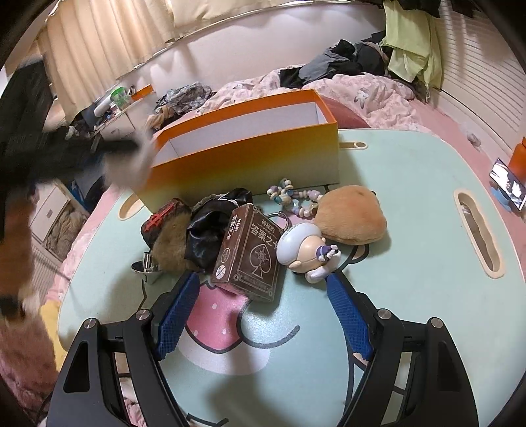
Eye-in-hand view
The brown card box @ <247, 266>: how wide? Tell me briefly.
Maybe 3.7 cm.
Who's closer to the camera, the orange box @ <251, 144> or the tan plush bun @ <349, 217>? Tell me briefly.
Going with the tan plush bun.
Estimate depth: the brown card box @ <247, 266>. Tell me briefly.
It's about 11.4 cm away.
